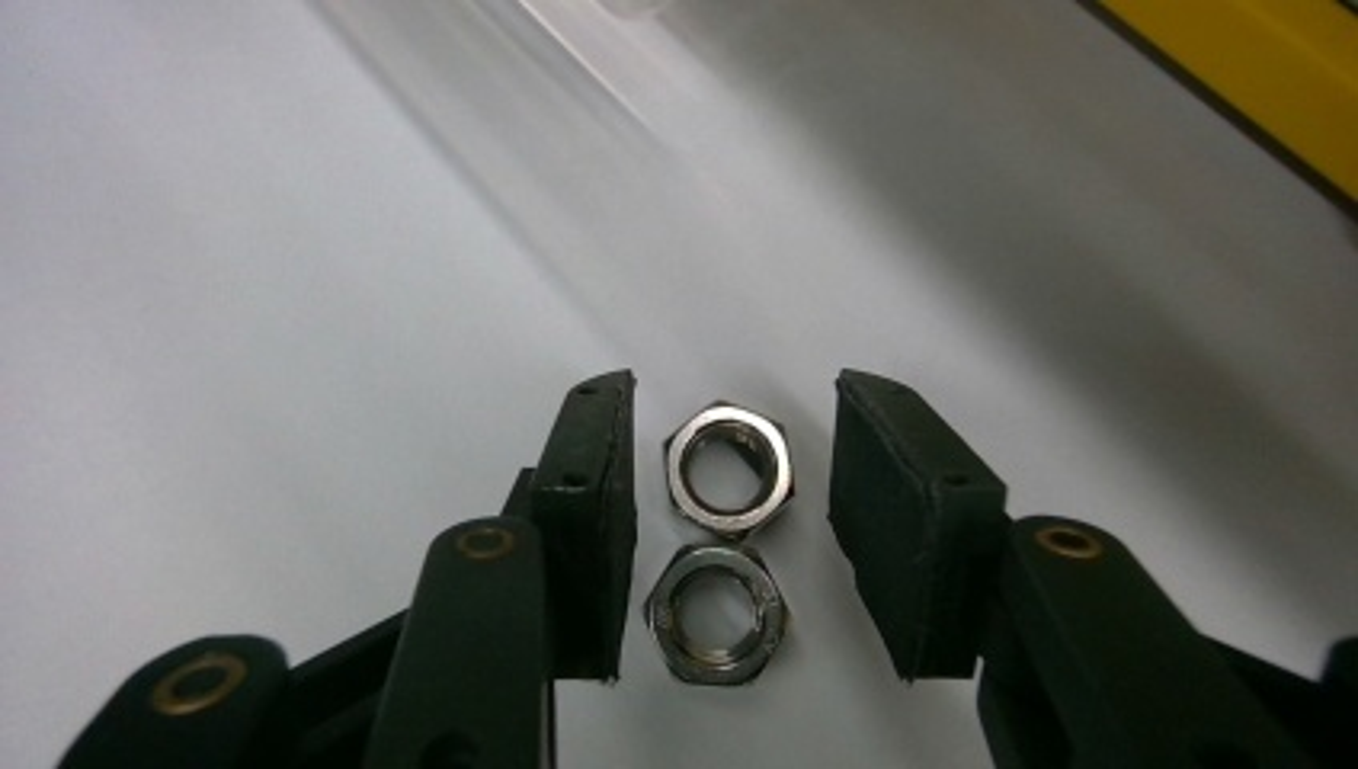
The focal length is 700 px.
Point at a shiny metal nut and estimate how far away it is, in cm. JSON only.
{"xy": [728, 664], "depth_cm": 11.0}
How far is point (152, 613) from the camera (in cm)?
12.6
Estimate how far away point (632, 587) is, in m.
0.121
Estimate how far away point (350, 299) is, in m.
0.136
